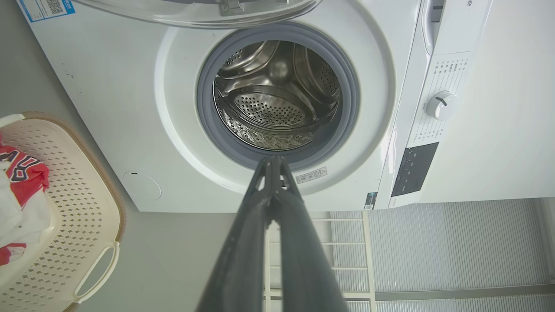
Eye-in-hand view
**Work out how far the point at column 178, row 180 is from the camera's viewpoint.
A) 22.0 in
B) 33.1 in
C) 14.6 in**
A) 22.0 in

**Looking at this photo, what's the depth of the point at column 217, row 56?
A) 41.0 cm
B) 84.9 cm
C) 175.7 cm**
A) 41.0 cm

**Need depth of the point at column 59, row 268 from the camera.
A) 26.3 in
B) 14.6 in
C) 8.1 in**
B) 14.6 in

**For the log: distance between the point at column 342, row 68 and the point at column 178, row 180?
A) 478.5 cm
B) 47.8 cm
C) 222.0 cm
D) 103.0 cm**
B) 47.8 cm

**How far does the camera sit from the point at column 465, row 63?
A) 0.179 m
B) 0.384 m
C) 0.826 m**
B) 0.384 m

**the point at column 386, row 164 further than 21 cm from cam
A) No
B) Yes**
B) Yes

